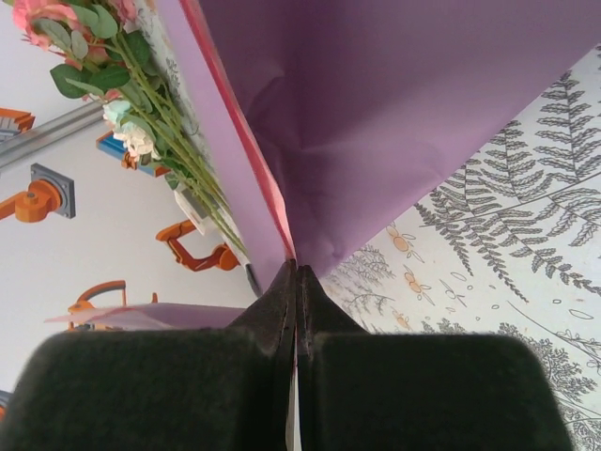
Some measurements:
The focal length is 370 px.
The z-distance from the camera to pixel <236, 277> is 83.6 centimetres.
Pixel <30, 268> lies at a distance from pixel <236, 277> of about 39.8 centimetres.
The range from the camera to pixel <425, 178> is 17.2 centimetres.
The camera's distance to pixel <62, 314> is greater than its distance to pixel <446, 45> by 58.6 centimetres.
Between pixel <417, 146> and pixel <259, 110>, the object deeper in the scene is pixel <259, 110>.
